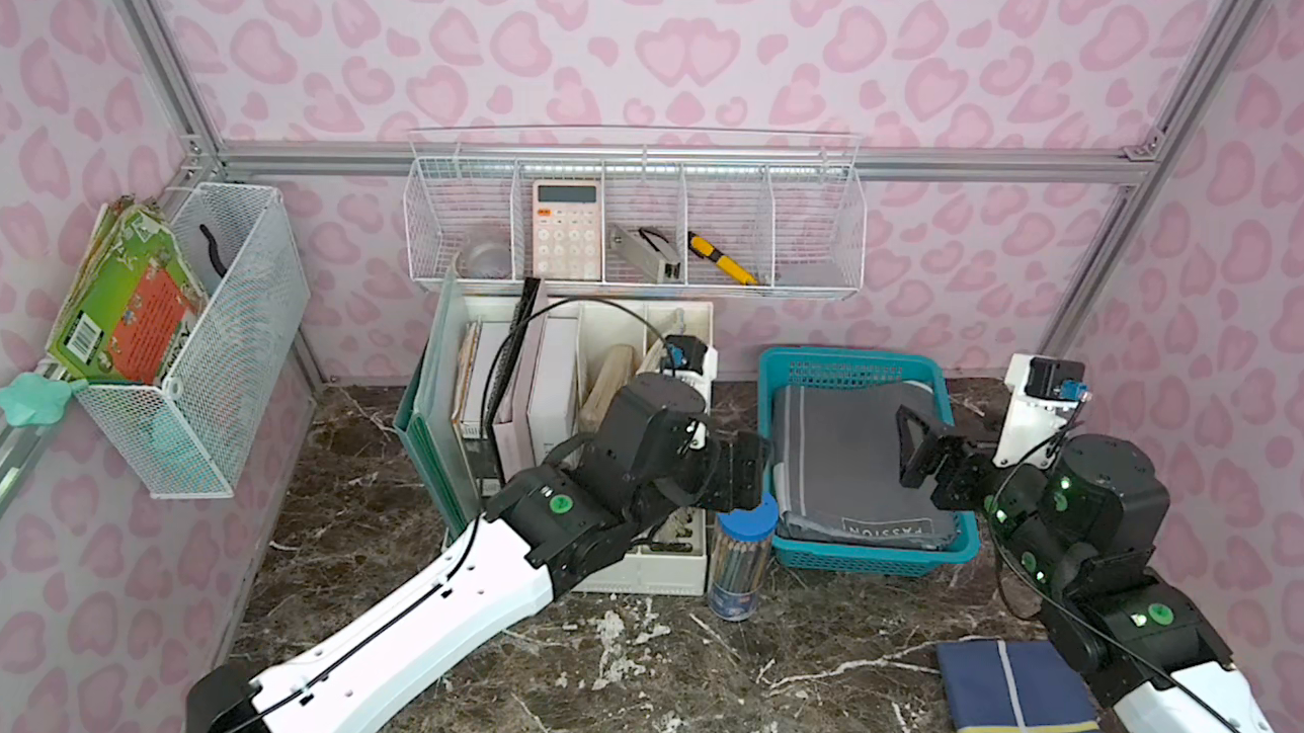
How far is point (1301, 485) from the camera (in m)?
0.80
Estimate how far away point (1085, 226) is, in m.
1.06
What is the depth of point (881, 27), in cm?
87.5
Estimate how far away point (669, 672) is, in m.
0.92
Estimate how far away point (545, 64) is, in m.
0.90
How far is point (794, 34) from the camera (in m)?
0.88
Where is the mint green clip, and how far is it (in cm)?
(24, 402), 63.3 cm
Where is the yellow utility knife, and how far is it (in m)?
(724, 260), 0.998 m
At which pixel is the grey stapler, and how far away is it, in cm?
(644, 246), 101.1 cm
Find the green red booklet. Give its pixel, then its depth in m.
(136, 290), 0.746 m
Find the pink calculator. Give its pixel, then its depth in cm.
(566, 213), 96.4 cm
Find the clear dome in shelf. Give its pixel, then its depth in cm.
(491, 260), 99.9 cm
